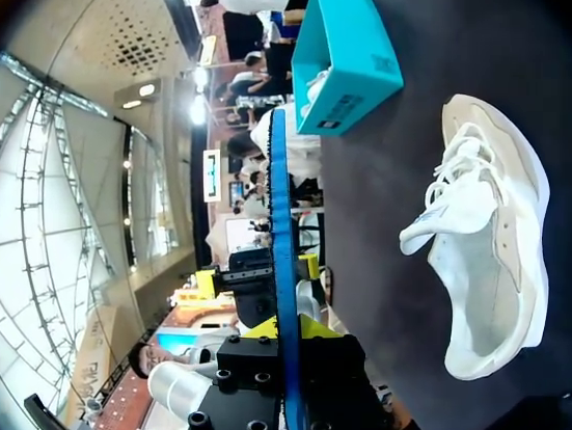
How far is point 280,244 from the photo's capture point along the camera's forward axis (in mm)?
83

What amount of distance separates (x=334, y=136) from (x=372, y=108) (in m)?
0.282

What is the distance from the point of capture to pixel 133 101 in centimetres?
422.5

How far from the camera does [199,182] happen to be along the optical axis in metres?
6.154

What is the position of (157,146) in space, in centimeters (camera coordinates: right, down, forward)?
(-363.8, -200.3, 523.6)

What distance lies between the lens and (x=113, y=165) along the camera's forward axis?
4.185 meters

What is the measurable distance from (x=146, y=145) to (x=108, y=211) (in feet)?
6.976

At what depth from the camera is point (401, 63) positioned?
296 mm

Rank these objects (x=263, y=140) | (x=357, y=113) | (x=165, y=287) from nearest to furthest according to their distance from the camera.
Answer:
1. (x=357, y=113)
2. (x=263, y=140)
3. (x=165, y=287)

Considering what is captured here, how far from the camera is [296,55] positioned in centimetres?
59.0

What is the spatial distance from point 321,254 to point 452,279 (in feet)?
4.357

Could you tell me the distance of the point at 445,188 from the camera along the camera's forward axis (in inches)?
5.83

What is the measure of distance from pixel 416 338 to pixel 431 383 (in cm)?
9.9

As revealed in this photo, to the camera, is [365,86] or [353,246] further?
[353,246]

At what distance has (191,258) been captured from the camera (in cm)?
638.5

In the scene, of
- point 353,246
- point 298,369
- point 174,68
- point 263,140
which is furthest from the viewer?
point 174,68

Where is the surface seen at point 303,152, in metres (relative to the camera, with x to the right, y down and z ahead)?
(0.093, -0.338, 1.138)

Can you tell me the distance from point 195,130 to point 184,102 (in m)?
0.965

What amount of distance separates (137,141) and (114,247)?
2.895 meters

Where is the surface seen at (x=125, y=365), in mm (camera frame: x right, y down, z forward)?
(-3679, 3220, 2998)

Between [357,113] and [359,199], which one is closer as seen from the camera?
[357,113]

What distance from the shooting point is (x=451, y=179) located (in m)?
0.159

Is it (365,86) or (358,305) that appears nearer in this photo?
(365,86)
